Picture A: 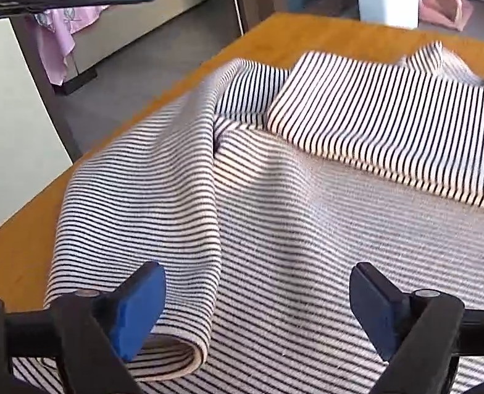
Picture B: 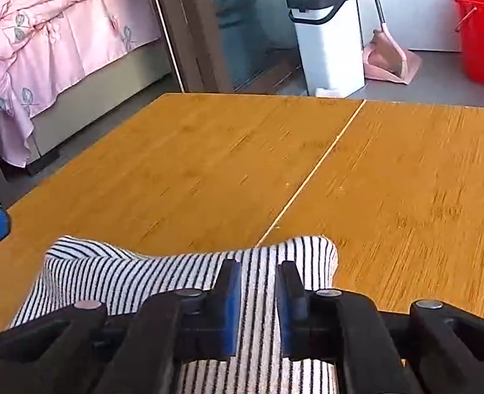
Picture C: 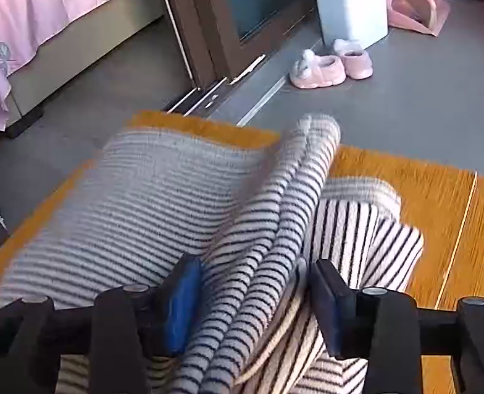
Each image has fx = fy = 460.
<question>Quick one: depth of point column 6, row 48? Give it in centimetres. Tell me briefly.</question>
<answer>Around 117.6 cm.</answer>
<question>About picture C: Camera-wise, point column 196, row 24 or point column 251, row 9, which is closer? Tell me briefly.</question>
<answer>Point column 196, row 24 is in front.</answer>
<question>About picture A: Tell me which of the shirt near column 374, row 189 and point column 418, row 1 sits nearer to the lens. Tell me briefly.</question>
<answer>the shirt near column 374, row 189</answer>
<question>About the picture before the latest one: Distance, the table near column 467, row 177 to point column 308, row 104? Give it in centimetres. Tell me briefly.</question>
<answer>That's roughly 20.8 cm.</answer>
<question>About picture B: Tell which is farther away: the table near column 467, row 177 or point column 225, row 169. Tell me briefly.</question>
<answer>Point column 225, row 169 is the more distant one.</answer>
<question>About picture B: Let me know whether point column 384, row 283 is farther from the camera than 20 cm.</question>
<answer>Yep</answer>
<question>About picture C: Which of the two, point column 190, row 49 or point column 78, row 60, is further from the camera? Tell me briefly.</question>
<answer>Point column 78, row 60 is deeper.</answer>
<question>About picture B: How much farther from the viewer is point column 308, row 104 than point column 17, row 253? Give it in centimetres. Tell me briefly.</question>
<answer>Looks like 11.9 cm.</answer>
